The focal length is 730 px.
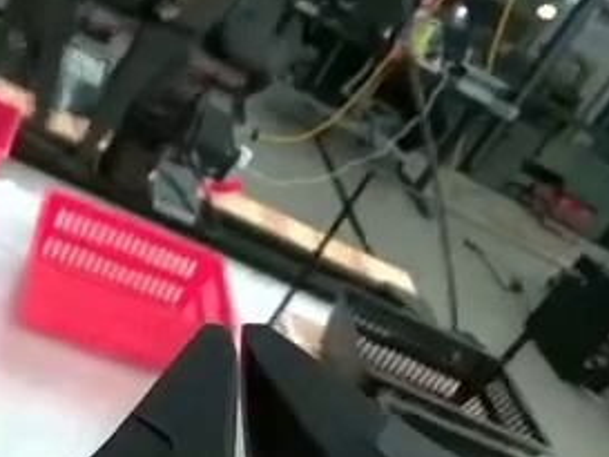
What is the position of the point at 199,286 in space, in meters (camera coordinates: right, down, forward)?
(-0.084, 0.045, 0.566)

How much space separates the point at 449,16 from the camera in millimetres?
4205

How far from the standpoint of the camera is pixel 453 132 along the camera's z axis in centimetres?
413.5

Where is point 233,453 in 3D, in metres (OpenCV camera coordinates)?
(-0.007, 0.022, 0.069)

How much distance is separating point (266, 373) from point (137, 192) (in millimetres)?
624

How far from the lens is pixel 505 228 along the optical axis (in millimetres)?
4688

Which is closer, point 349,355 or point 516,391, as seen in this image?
point 349,355

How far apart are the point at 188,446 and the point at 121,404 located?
0.41 metres

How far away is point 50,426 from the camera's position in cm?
40.4

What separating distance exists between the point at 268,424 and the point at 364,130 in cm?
406.8

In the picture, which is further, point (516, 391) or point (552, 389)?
point (552, 389)

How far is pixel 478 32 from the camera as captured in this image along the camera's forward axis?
4.49m

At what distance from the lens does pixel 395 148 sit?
13.540ft

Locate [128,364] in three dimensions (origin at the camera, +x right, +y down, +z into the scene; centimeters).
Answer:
(-12.3, 9.4, 49.2)

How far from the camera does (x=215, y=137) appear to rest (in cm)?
70.1

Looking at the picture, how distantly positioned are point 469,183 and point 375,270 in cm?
421.0

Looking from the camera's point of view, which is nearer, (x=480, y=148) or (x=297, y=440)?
(x=297, y=440)

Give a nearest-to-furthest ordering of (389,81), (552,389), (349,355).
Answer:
(349,355)
(552,389)
(389,81)

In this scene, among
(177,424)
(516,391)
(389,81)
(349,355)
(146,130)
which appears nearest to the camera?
(177,424)

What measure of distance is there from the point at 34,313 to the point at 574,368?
10.265 ft

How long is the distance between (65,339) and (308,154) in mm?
3437

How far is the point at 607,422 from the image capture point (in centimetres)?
308.1

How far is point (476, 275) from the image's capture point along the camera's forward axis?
12.653 feet
